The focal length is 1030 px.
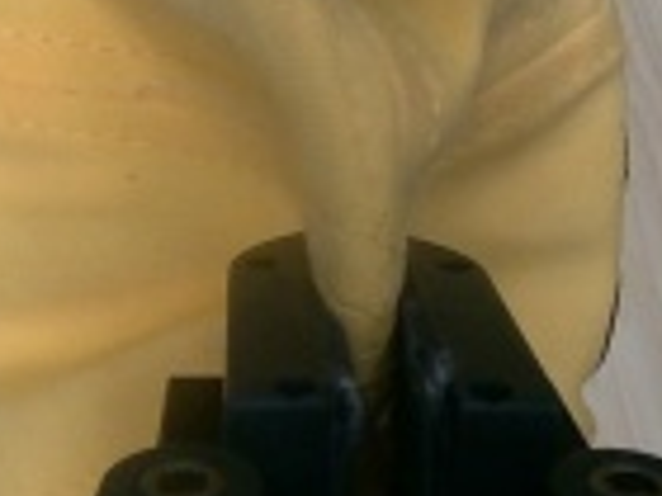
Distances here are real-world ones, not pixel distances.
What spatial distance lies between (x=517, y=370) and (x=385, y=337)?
0.017 m

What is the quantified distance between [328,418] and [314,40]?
0.035 metres

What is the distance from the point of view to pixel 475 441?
0.079m

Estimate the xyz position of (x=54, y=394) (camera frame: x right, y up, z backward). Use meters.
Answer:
(-0.035, -0.019, -0.129)

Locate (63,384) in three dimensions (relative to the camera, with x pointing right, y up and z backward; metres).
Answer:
(-0.034, -0.018, -0.129)

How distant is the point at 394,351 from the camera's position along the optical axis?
0.319ft

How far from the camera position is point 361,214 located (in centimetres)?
9.5

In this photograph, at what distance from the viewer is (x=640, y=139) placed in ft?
1.371

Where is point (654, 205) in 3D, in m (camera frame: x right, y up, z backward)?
(0.127, 0.016, -0.420)

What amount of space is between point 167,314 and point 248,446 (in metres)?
0.052

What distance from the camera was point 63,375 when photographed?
0.129 m

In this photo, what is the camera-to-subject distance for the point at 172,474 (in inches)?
2.90

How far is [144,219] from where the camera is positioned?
0.127 m

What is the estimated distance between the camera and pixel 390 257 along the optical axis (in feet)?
0.318

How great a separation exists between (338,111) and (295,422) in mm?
30

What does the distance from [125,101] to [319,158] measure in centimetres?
3.9

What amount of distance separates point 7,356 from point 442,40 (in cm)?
6.8

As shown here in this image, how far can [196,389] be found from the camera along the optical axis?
0.092 metres
